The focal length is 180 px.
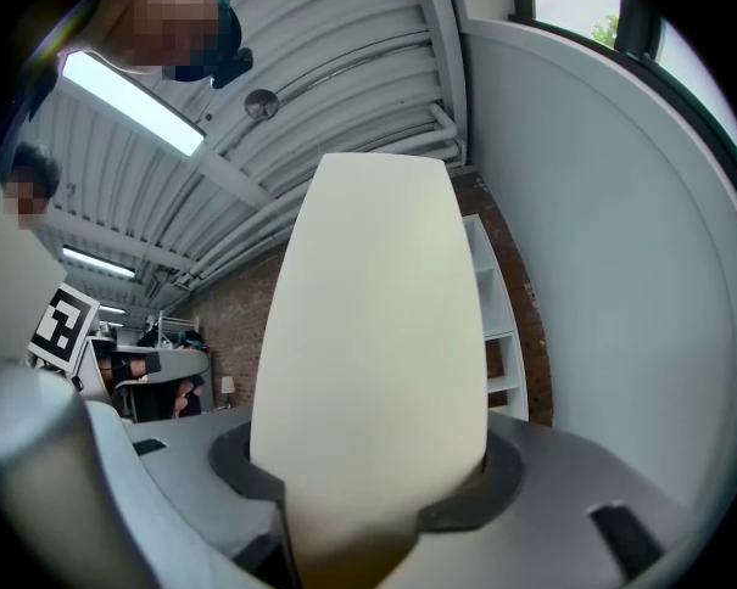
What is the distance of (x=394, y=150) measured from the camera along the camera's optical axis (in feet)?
3.593

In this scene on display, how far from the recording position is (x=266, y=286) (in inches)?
72.61

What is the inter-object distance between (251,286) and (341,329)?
2.323 meters

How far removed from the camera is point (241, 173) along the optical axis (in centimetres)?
132.0

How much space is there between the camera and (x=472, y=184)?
1331 mm

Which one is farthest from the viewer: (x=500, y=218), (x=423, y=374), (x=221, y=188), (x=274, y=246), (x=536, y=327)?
(x=274, y=246)

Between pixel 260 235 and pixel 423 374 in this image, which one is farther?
pixel 260 235

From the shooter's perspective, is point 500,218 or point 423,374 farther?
point 500,218

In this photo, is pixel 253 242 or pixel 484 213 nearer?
pixel 484 213

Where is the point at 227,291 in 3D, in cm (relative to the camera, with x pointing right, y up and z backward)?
(-192.2, 4.9, -213.9)

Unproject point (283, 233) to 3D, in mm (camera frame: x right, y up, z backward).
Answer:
(-876, 638, -1746)

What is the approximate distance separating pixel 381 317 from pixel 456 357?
3.2 cm

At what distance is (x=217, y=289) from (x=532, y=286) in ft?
11.754

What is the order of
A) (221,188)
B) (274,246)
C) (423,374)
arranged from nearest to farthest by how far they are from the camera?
(423,374)
(221,188)
(274,246)

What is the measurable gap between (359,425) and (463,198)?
171.7cm

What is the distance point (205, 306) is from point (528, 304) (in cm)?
386.7

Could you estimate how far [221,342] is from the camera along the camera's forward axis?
1.968 metres

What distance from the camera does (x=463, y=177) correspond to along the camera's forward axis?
137.4 centimetres

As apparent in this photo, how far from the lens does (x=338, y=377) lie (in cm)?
6.1

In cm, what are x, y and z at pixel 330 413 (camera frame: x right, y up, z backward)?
(-1.3, -4.1, -5.6)

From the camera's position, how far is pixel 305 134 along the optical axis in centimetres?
120.9

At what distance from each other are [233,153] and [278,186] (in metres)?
0.543

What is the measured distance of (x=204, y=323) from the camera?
2241 millimetres
